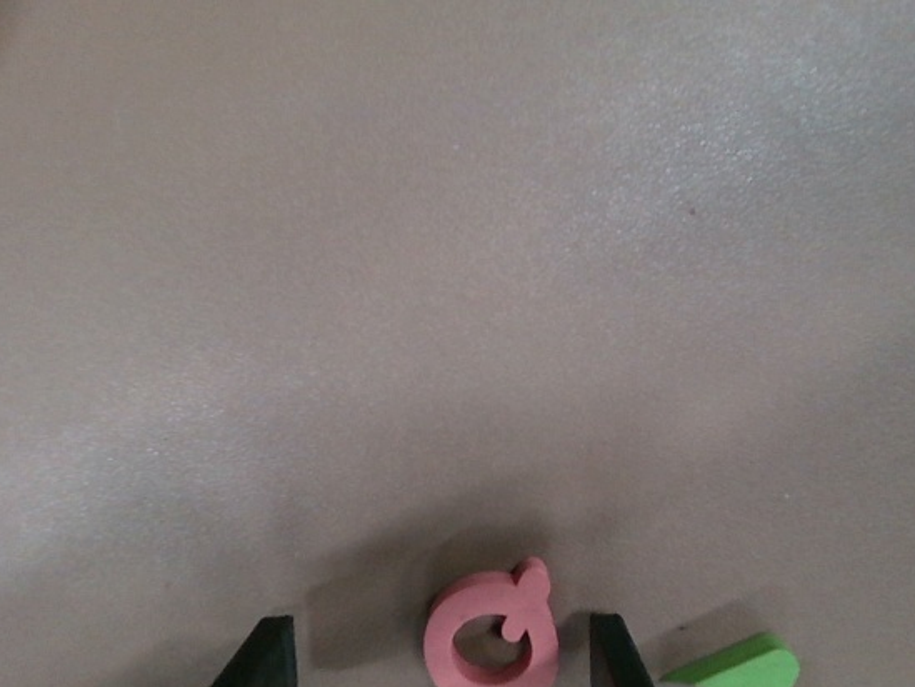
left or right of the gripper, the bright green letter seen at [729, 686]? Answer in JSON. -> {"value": "right"}
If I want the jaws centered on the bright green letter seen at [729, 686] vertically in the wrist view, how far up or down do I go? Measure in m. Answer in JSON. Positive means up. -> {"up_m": -0.004}
